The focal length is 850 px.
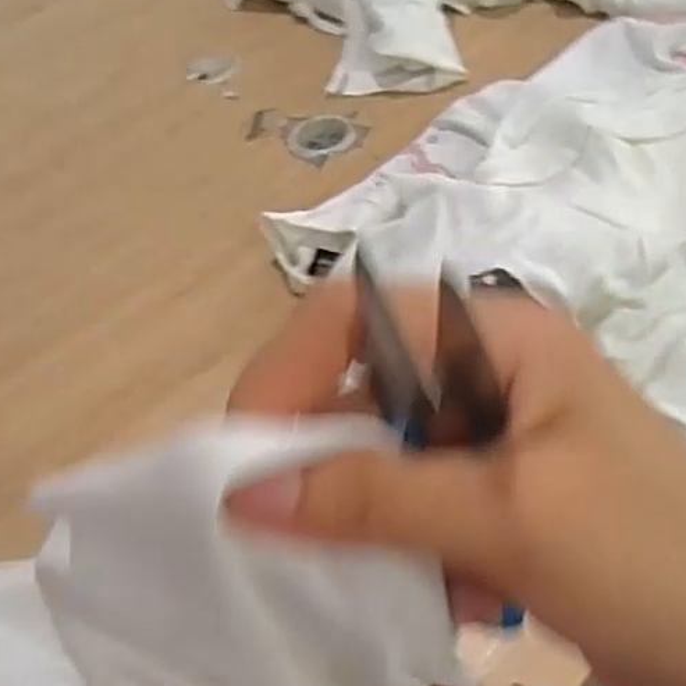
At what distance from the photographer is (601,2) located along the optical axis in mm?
850

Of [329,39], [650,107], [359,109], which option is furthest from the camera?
[329,39]

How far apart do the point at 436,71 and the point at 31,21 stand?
1.740 feet

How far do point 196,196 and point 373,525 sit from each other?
0.687m

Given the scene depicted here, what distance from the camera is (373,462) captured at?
0.159 meters

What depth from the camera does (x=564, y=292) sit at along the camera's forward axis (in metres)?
0.518

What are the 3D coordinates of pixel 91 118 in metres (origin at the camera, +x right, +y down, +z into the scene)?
(-0.263, -0.239, 0.919)

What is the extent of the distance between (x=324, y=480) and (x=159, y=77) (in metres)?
0.870

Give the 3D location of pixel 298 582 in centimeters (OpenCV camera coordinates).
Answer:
(-0.8, 4.6, 17.4)

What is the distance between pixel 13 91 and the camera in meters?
0.972

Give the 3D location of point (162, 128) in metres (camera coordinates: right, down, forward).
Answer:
(-0.184, -0.222, 0.888)

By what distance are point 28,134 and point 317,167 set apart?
0.332 metres

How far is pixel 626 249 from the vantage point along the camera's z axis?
52.9 centimetres

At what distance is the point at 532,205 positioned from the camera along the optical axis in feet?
1.916

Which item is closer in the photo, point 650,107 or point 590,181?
point 590,181

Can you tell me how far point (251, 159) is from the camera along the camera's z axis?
0.827 m

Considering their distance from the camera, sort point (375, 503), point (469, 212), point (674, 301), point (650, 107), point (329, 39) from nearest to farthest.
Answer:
point (375, 503) → point (674, 301) → point (469, 212) → point (650, 107) → point (329, 39)

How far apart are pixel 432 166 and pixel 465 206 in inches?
5.73

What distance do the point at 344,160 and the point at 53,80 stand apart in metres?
0.389

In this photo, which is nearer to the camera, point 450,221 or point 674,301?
point 674,301

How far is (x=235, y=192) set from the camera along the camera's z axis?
31.45 inches

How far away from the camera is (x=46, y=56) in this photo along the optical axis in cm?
100.1

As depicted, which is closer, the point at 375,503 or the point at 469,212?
the point at 375,503
